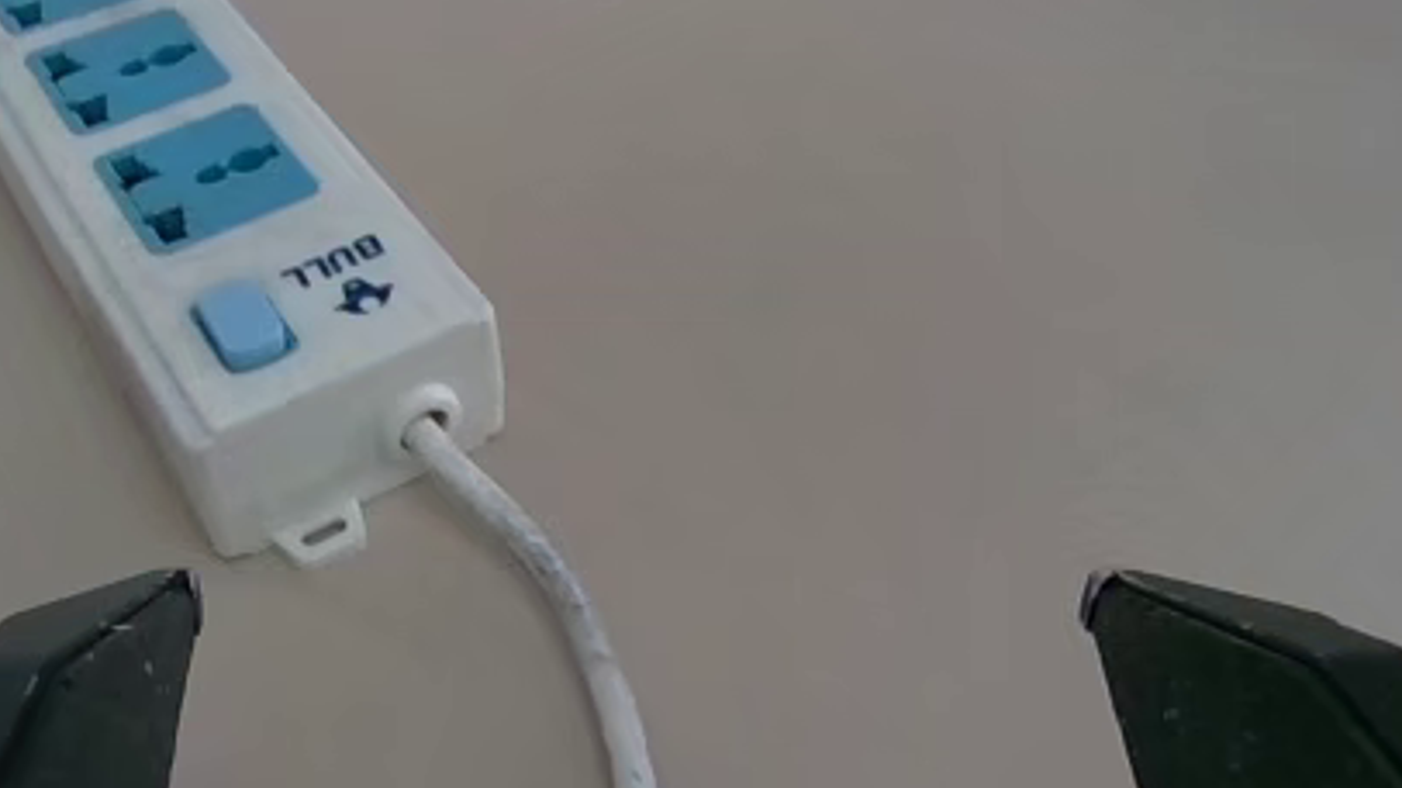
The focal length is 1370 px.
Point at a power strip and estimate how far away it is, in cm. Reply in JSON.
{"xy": [281, 316], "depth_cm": 22.1}
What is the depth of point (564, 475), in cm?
25.2
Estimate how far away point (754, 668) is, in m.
0.22
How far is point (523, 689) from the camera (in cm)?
22.2
